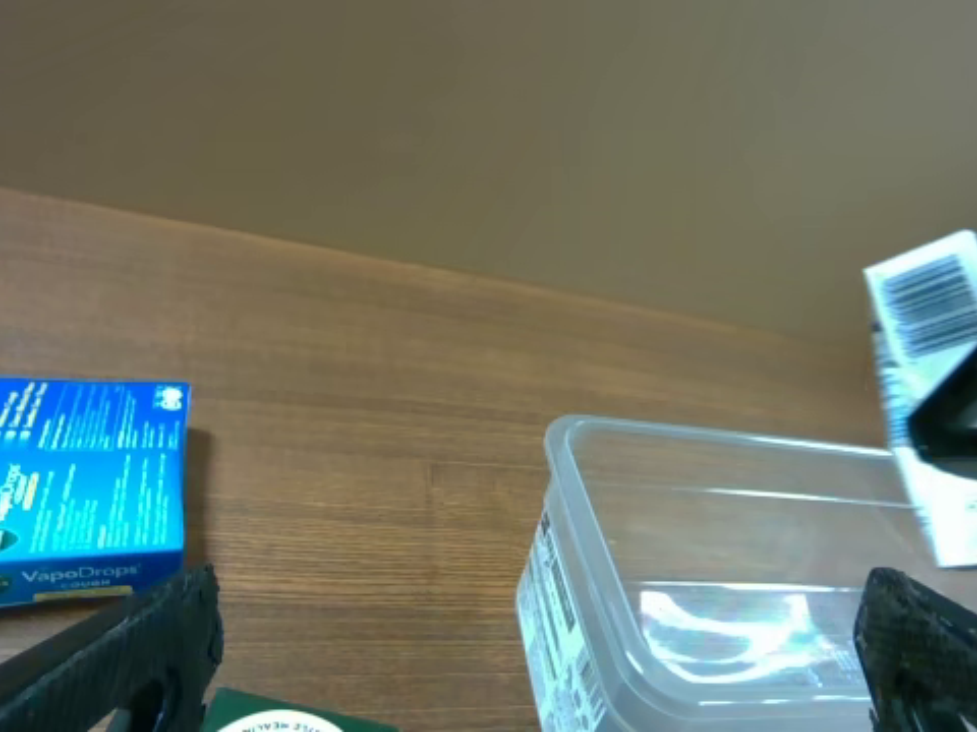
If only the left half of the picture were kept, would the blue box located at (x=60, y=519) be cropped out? no
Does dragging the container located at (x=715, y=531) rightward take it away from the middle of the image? yes
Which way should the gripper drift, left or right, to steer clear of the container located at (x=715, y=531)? left
